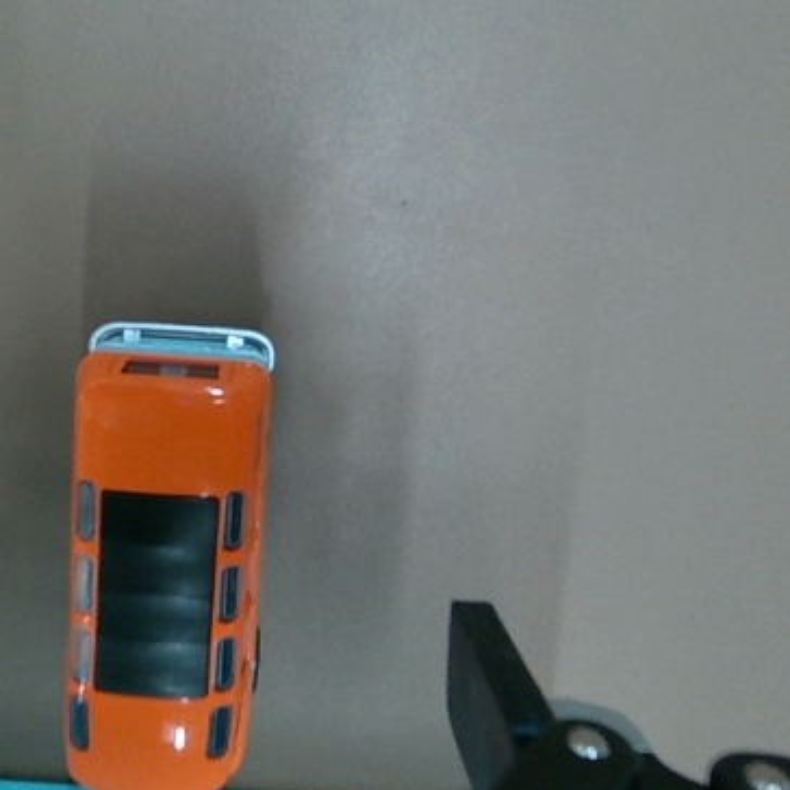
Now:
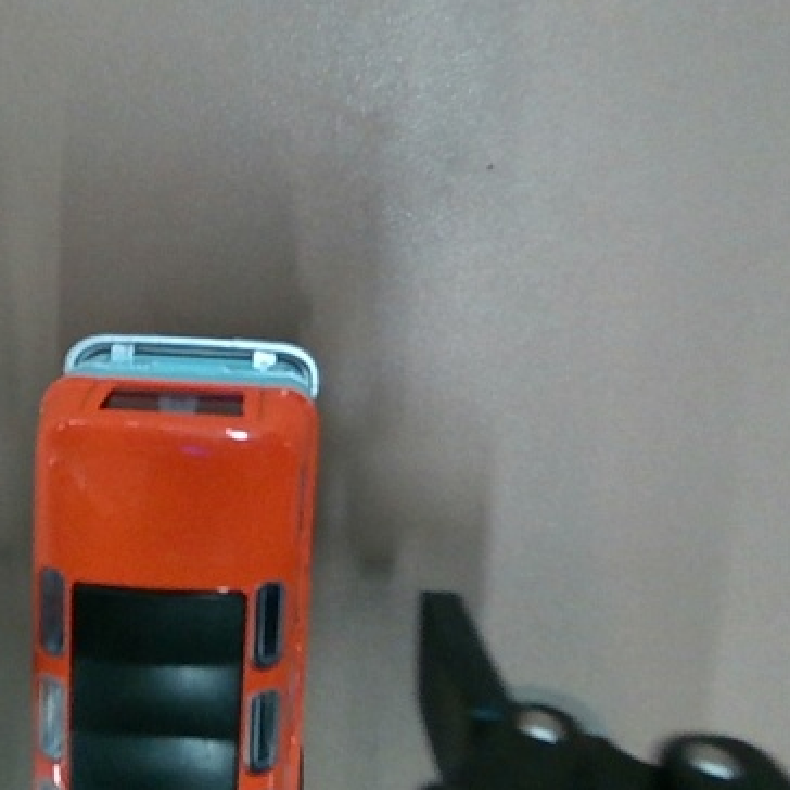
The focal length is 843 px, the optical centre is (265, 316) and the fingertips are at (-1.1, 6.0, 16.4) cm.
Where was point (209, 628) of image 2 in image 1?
[193, 522]
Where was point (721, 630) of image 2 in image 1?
[572, 548]
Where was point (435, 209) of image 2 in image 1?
[363, 233]
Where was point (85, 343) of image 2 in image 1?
[105, 328]
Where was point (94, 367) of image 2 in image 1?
[112, 346]
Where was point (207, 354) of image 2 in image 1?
[194, 337]
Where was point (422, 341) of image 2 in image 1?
[352, 329]
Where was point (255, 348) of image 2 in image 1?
[228, 333]
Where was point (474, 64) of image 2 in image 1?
[393, 127]
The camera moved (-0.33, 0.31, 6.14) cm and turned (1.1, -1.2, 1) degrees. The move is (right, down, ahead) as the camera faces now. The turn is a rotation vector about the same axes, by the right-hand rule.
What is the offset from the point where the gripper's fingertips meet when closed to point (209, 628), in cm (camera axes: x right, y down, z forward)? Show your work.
In image 1: (193, 522)
Lens distortion: small
Corrected for the turn = (193, 522) rotated by (-1.1, 1.2, -1) degrees = (214, 540)
Disparity in y = 540 - 628 = -88 px
Pixels from centre = 540 - 316 = 224 px
Depth = (focal length · move down - pixels from centre · move ahead) / disparity = (843 · 0.31 - 224 · 6.14) / (-88) = (261.33 - 1375.36) / (-88) = -1114.03 / (-88) = 12.7 cm
Right of the camera = (x - centre x) · depth / focal length = (209 - 265) · 12.7 / 843 = -0.8 cm
Down from the camera = (y - centre y) · depth / focal length = (628 - 316) · 12.7 / 843 = 4.7 cm
From the fingertips = (right, down, depth) - fingertips = (-0.8, 4.7, 12.7) - (-1.1, 6.0, 16.4) = (0.3, -1.3, -3.7) cm
Between the fingers? maybe
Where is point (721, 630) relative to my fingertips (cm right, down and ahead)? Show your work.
In image 1: (572, 548)
Lens distortion: small
Corrected for the turn = (572, 548) rotated by (-1.1, 1.2, -1) degrees = (598, 562)
Disparity in x = 598 - 721 = -123 px
Pixels from centre = 598 - 265 = 333 px
Depth = (focal length · move right - pixels from centre · move ahead) / disparity = (843 · (-0.33) - 333 · 6.14) / (-123) = (-278.19 - 2044.62) / (-123) = -2322.81 / (-123) = 18.9 cm
Right of the camera = (x - centre x) · depth / focal length = (721 - 265) · 18.9 / 843 = 10.2 cm
Down from the camera = (y - centre y) · depth / focal length = (630 - 316) · 18.9 / 843 = 7.0 cm
From the fingertips = (right, down, depth) - fingertips = (10.2, 7.0, 18.9) - (-1.1, 6.0, 16.4) = (11.3, 1.0, 2.5) cm
Between the fingers? no
